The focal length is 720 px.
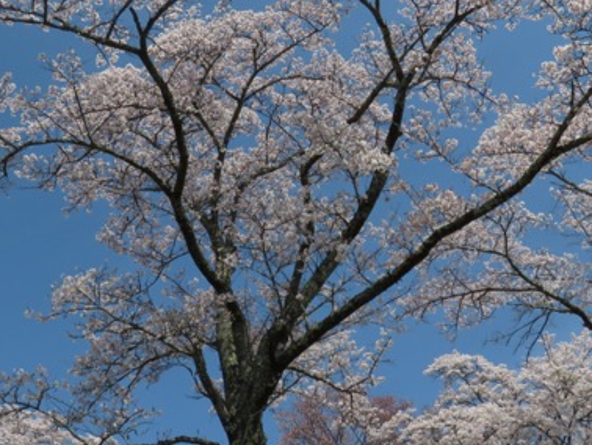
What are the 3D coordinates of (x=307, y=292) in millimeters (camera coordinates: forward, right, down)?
(11217, 192, 1071)

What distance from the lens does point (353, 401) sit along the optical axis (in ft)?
45.0

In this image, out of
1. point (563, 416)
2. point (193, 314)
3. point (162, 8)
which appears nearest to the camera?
point (162, 8)

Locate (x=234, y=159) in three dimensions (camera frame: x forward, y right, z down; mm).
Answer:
(14325, -1227, -1288)

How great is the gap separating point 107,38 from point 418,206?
546 centimetres

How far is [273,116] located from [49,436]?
11.2m

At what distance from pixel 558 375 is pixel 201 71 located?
12636mm

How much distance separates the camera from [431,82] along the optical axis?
1338cm

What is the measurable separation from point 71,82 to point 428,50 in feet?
19.8

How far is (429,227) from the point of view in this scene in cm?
1159

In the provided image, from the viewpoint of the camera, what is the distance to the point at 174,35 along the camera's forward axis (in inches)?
523

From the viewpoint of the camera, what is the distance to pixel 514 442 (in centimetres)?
2019

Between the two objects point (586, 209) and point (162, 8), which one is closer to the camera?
point (162, 8)

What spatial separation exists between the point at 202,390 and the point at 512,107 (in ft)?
25.2

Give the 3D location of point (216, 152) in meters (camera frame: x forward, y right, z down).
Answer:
(14.25, -1.56, -1.41)

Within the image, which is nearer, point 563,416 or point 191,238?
point 191,238

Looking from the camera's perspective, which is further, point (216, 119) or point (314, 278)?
point (216, 119)

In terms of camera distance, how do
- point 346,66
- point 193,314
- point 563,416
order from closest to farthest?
point 193,314 → point 346,66 → point 563,416

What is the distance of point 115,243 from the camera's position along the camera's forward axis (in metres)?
14.9

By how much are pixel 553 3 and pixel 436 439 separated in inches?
571

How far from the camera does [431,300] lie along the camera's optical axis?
14.7 m

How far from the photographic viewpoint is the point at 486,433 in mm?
20548

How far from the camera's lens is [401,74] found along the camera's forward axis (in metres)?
11.4
